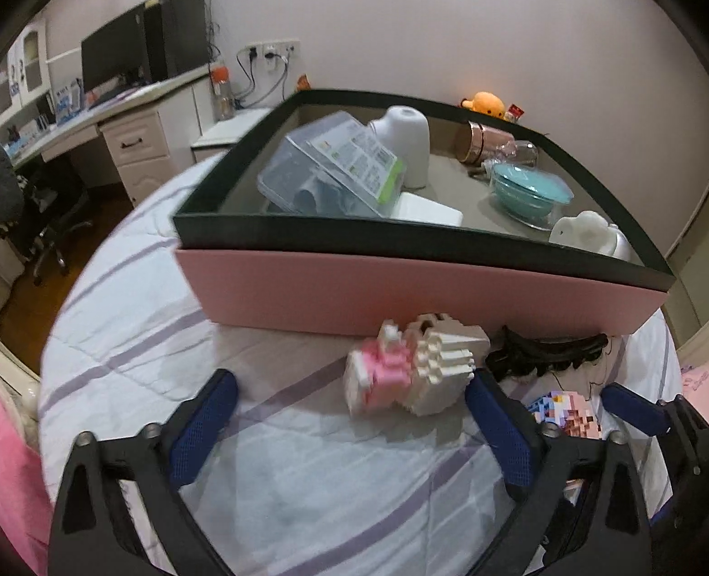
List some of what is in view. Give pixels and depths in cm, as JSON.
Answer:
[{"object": "white block toy", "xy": [413, 374], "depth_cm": 9.3}, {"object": "bed", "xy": [310, 491], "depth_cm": 8.6}, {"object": "pink box", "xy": [399, 292], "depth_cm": 9.8}]

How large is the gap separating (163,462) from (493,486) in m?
0.126

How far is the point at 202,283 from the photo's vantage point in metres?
0.098

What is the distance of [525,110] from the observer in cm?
99.5

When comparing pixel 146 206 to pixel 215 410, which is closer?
pixel 215 410

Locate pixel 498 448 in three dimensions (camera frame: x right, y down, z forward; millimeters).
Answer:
(50, 55, 76)

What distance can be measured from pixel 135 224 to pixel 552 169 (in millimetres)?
403

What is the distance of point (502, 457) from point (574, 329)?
9.0 centimetres

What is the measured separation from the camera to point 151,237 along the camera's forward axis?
0.159 metres

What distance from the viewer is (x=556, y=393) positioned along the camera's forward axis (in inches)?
3.97

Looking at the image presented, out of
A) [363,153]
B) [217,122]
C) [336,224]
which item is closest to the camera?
[336,224]

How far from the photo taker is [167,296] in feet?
0.434

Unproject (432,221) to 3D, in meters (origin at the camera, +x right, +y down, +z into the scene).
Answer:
(0.040, -0.034, 0.136)

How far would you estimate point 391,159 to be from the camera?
159 mm

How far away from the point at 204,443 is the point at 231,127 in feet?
4.005

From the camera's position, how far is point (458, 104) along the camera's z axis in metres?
1.041

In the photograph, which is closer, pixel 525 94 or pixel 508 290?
pixel 508 290

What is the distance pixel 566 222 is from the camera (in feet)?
0.444
